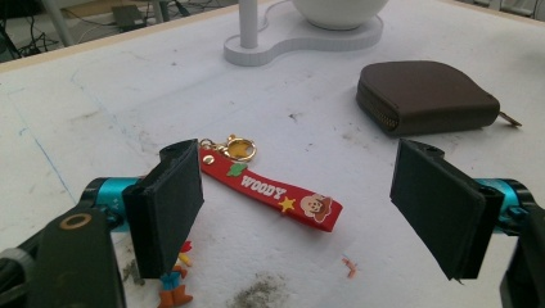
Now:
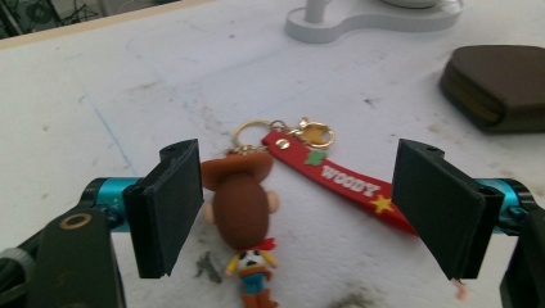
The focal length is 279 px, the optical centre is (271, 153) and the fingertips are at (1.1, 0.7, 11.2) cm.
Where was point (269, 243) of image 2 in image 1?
[187, 246]
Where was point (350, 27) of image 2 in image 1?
[282, 50]
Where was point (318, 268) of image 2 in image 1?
[232, 264]
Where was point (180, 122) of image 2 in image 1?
[118, 147]
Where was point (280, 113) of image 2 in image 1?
[212, 132]
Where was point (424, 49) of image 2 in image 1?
[348, 66]
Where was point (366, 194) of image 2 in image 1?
[276, 197]
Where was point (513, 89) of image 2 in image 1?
[406, 98]
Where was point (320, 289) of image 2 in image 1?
[232, 281]
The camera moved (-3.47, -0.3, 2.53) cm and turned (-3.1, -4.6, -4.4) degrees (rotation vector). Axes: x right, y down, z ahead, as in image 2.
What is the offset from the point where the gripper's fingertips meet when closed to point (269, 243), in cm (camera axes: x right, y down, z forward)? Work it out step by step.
Same point in image 1: (187, 246)
Lens distortion: small
Without the rotation = (187, 246) rotated by (3.1, 4.6, 4.4) degrees = (206, 222)
Shift in x = 206 - 269 = -63 px
Pixels from centre = 206 - 271 = -65 px
Depth = (focal length * move right - pixels from centre * move ahead) / shift = (279 * (-3.47) - (-65) * 2.53) / (-63) = (-968.13 - (-164.45)) / (-63) = -803.68 / (-63) = 12.8 cm
Right of the camera = (x - centre x) * depth / focal length = (269 - 271) * 12.8 / 279 = -0.1 cm
Down from the camera = (y - centre y) * depth / focal length = (243 - 153) * 12.8 / 279 = 4.1 cm
From the fingertips = (right, down, depth) - fingertips = (-0.1, 4.1, 12.8) - (1.1, 0.7, 11.2) = (-1.2, 3.4, 1.6) cm
Between the fingers? no
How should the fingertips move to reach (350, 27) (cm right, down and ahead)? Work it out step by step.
Same point in image 1: (282, 50)
Lens distortion: small
Without the rotation = (282, 50) rotated by (3.1, 4.6, 4.4) degrees = (314, 34)
Shift in x = 314 - 350 = -36 px
Pixels from centre = 314 - 271 = 43 px
Depth = (focal length * move right - pixels from centre * move ahead) / shift = (279 * (-3.47) - 43 * 2.53) / (-36) = (-968.13 - 108.79) / (-36) = -1076.92 / (-36) = 29.9 cm
Right of the camera = (x - centre x) * depth / focal length = (350 - 271) * 29.9 / 279 = 8.5 cm
Down from the camera = (y - centre y) * depth / focal length = (27 - 153) * 29.9 / 279 = -13.5 cm
From the fingertips = (right, down, depth) - fingertips = (8.5, -13.5, 29.9) - (1.1, 0.7, 11.2) = (7.4, -14.2, 18.7) cm
Between the fingers? no
